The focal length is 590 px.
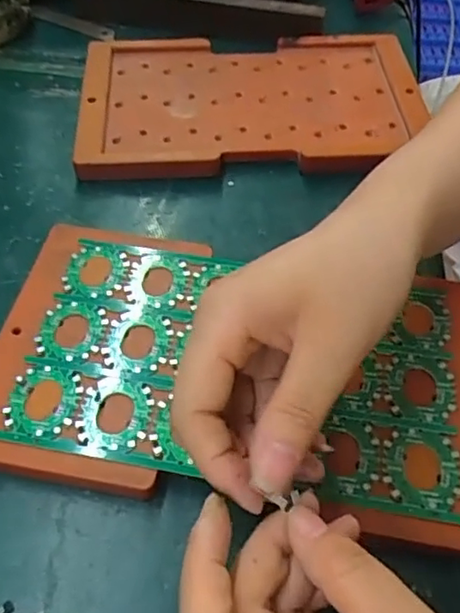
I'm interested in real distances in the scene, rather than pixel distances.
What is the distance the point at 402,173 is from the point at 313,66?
0.227 m

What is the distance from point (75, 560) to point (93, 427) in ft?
0.178

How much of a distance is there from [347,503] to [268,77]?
0.308 m

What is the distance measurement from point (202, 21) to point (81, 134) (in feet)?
0.538

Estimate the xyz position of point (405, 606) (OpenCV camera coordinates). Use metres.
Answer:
(0.049, 0.084, 0.170)

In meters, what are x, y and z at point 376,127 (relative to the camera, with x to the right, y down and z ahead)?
(0.100, -0.123, 0.404)

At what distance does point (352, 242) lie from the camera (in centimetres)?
21.7

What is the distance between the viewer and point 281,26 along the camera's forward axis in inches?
18.10

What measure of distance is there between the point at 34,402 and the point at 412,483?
0.170 m

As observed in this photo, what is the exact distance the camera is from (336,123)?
0.404 m

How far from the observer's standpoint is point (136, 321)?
30.0cm

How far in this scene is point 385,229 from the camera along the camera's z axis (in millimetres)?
221

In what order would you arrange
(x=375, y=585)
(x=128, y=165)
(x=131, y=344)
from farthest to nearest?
(x=128, y=165), (x=131, y=344), (x=375, y=585)

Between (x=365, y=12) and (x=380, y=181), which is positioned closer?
(x=380, y=181)

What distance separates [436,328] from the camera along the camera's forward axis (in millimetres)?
302

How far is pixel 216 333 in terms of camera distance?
202 millimetres

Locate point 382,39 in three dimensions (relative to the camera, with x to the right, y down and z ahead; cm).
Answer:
(11.8, -20.8, 45.5)

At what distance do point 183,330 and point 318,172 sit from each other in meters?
0.157

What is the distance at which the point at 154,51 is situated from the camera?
17.34 inches

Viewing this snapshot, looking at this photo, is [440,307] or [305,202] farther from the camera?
[305,202]

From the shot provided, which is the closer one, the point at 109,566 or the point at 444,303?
the point at 109,566

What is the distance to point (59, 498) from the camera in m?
0.263

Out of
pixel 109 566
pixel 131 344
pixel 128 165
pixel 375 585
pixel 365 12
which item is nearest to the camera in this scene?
pixel 375 585
